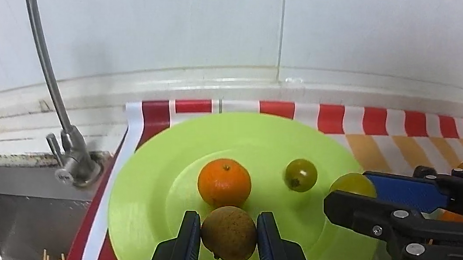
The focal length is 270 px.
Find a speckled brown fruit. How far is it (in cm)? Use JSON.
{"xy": [230, 234], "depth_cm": 11.0}
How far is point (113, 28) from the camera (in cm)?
25.6
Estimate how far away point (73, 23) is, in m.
0.25
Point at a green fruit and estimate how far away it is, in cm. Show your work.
Location: (300, 172)
Edges: (300, 158), (300, 192)
Span in the image = 192 − 158 = 34 px
Real span ≈ 2.8 cm
Distance from the camera = focal length × real span ÷ span in the image = 270 × 2.8 ÷ 34 = 22.2 cm
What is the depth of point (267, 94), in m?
0.30
